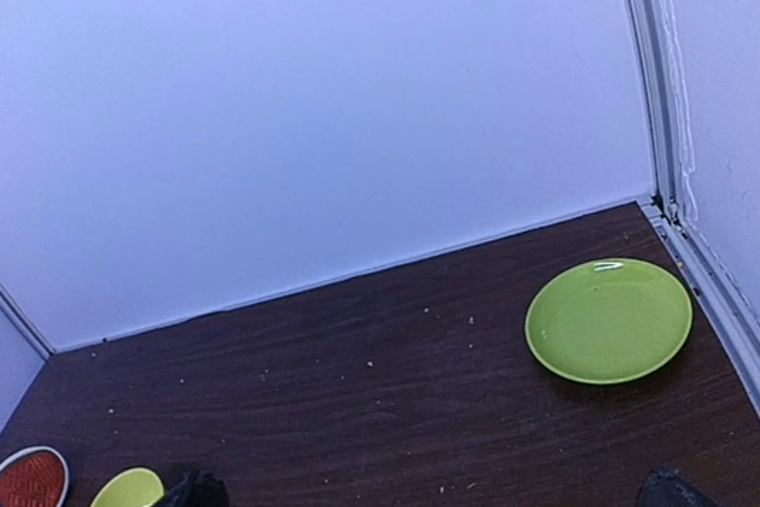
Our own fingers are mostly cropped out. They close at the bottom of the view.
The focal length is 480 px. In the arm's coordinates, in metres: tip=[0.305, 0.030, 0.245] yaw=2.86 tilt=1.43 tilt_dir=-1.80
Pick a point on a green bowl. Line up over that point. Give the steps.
Green bowl: at (137, 487)
Where the gripper would land: below the image
Gap right in the image ≈ -0.375 m
Gap up in the image ≈ 0.147 m
Image right, in the arm's axes = (cos(yaw), sin(yaw)) = (cos(2.86), sin(2.86)) = (-0.961, 0.278)
Image up, in the arm's axes = (-sin(yaw), cos(yaw)) = (-0.278, -0.961)
Move = gap right × image right + gap up × image up = -0.375 × (-0.961, 0.278) + 0.147 × (-0.278, -0.961) = (0.320, -0.246) m
New position = tip + move = (0.305, 0.030) + (0.320, -0.246) = (0.625, -0.216) m
Length of the move = √(0.320² + (-0.246)²) = 0.404 m
Already lined up (within 0.02 m)? 0.404 ≥ 0.02, so no
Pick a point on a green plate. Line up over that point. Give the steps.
Green plate: at (610, 320)
Where the gripper would land: below the image
Gap right in the image ≈ 0.095 m
Gap up in the image ≈ 0.255 m
Image right, in the arm's axes = (cos(yaw), sin(yaw)) = (cos(2.86), sin(2.86)) = (-0.961, 0.278)
Image up, in the arm's axes = (-sin(yaw), cos(yaw)) = (-0.278, -0.961)
Move = gap right × image right + gap up × image up = 0.095 × (-0.961, 0.278) + 0.255 × (-0.278, -0.961) = (-0.162, -0.219) m
New position = tip + move = (0.305, 0.030) + (-0.162, -0.219) = (0.143, -0.189) m
Length of the move = √((-0.162)² + (-0.219)²) = 0.272 m
Already lined up (within 0.02 m)? 0.272 ≥ 0.02, so no
